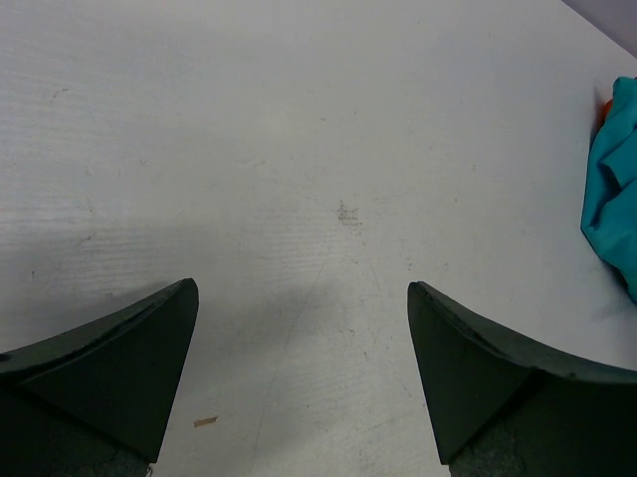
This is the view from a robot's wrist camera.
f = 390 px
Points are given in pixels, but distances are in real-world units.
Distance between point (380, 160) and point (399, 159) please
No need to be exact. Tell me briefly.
About 2 centimetres.

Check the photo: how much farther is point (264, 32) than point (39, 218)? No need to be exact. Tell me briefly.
That's about 6 centimetres.

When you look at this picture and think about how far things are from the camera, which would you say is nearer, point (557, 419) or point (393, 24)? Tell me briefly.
Point (557, 419) is in front.

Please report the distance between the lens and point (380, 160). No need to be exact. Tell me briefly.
The camera is 25 centimetres from point (380, 160).

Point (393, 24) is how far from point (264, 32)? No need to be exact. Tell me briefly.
The distance is about 11 centimetres.

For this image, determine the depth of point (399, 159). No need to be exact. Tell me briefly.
It's about 26 centimetres away.

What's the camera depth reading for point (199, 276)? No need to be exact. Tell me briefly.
I'd estimate 17 centimetres.

